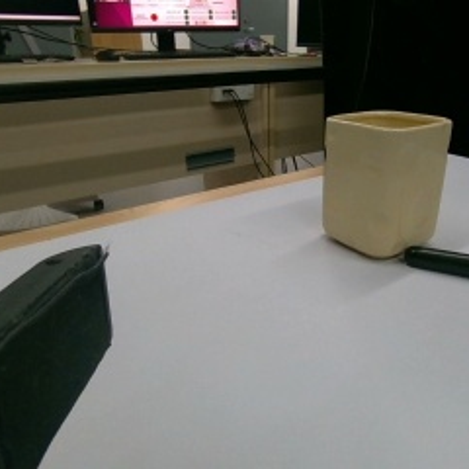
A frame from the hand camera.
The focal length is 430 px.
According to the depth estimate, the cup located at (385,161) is 31.5 cm from the camera.
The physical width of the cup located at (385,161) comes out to 9.8 cm.
